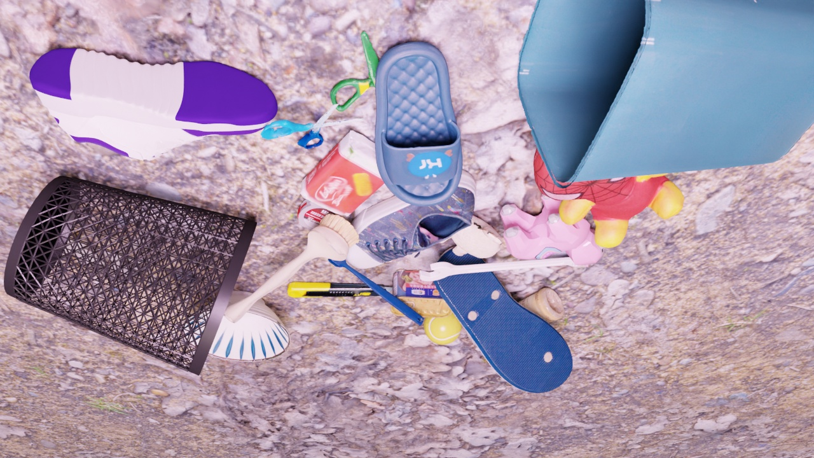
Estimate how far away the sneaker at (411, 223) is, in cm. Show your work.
Opposite edges: (350, 249), (474, 205)
Real span across the view ≈ 18.1 cm
Apparent span = sqrt((474 - 350)^2 + (249 - 205)^2) = 132 px
Focal length ≈ 580 px
Distance from the camera = focal length * real span / apparent span = 580 * 18.1 / 132 = 79.5 cm
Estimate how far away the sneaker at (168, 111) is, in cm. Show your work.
Opposite edges: (31, 83), (277, 108)
Real span across the view ≈ 27.3 cm
Apparent span = sqrt((277 - 31)^2 + (108 - 83)^2) = 247 px
Distance from the camera = focal length * real span / apparent span = 580 * 27.3 / 247 = 64.1 cm
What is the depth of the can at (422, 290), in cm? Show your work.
Opposite edges: (395, 271), (448, 315)
Real span across the view ≈ 11.0 cm
Apparent span = sqrt((448 - 395)^2 + (315 - 271)^2) = 69 px
Distance from the camera = focal length * real span / apparent span = 580 * 11.0 / 69 = 92.5 cm
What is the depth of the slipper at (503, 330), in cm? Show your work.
Opposite edges: (440, 256), (565, 381)
Real span across the view ≈ 27.8 cm
Apparent span = sqrt((565 - 440)^2 + (381 - 256)^2) = 177 px
Distance from the camera = focal length * real span / apparent span = 580 * 27.8 / 177 = 91.1 cm
